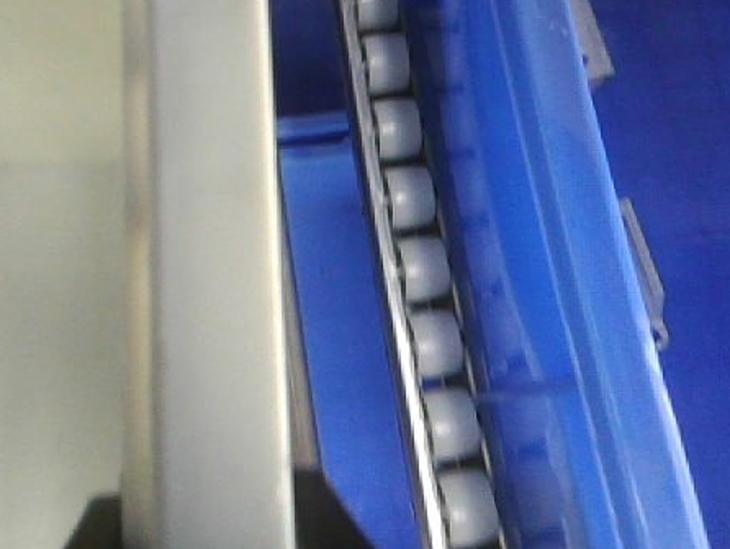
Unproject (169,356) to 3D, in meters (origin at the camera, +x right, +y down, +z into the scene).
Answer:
(-0.019, 0.008, 0.078)

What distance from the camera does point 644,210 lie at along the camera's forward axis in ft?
1.32

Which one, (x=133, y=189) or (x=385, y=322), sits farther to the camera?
(x=385, y=322)

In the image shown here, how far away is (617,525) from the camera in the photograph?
21.4 cm

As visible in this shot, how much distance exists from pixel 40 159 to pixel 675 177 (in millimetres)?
297

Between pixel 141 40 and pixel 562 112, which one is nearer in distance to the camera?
pixel 141 40

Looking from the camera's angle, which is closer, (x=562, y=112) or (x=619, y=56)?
(x=562, y=112)

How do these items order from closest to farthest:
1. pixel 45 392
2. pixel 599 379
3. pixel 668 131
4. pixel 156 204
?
1. pixel 156 204
2. pixel 599 379
3. pixel 45 392
4. pixel 668 131

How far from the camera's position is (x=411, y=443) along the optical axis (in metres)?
0.37

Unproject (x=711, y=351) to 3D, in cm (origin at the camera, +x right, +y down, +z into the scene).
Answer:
(16.3, 3.6, 39.3)

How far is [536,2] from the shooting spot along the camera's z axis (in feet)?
0.76

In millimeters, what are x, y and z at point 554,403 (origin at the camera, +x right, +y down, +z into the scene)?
(58, 39, 256)

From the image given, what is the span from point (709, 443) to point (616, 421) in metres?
0.20

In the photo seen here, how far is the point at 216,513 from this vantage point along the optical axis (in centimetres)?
8.0

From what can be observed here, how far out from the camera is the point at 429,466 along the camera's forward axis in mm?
366

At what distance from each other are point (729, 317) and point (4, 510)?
12.80 inches

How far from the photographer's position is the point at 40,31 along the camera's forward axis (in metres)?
0.24

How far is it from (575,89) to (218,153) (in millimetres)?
164

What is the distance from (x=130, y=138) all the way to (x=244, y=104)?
0.039ft

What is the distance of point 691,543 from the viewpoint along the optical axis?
0.20 m

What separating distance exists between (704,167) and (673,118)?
0.03 meters

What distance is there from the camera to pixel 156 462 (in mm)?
78

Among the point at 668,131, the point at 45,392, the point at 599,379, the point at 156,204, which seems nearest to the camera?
the point at 156,204
